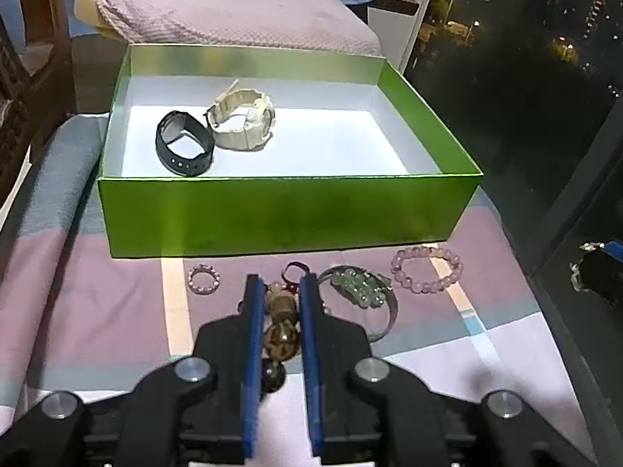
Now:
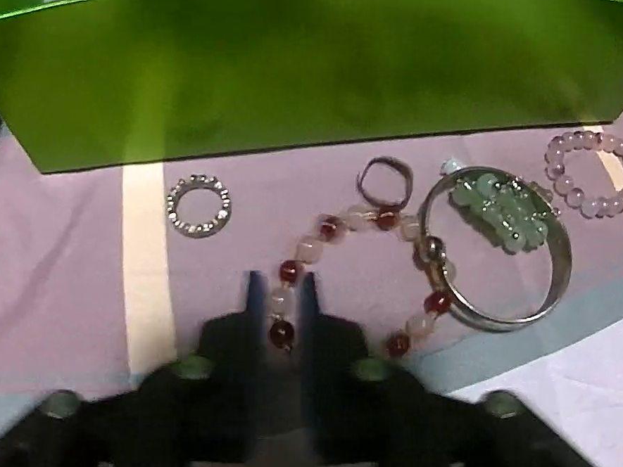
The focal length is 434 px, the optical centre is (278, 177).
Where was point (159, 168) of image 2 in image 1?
[180, 260]
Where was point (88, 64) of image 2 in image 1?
[162, 207]
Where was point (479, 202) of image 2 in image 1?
[345, 283]
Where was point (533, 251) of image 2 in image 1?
[377, 307]
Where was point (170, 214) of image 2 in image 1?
[189, 282]
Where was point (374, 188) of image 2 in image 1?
[290, 277]
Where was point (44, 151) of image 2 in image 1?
[118, 248]
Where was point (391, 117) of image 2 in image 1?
[300, 241]
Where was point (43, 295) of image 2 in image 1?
[121, 318]
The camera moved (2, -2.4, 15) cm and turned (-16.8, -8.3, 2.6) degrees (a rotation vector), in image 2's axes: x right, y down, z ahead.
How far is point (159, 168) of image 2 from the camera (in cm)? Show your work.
Match in image 1: (180, 260)
Lens distortion: small
With the camera's turn undone = (180, 260) rotated by (16.8, 8.3, -2.6) degrees = (247, 134)
Shift in x = 247 - 159 = 88 px
Pixels from centre = 247 - 278 = -31 px
Depth = (focal length * move right - pixels from centre * move ahead) / shift = (434 * 2 - (-31) * 15) / 88 = (868 - (-465)) / 88 = 1333 / 88 = 15.1 cm
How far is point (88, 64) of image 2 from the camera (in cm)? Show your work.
Match in image 1: (162, 207)
Lens distortion: too large to triangulate
Depth ~ 11.0 cm
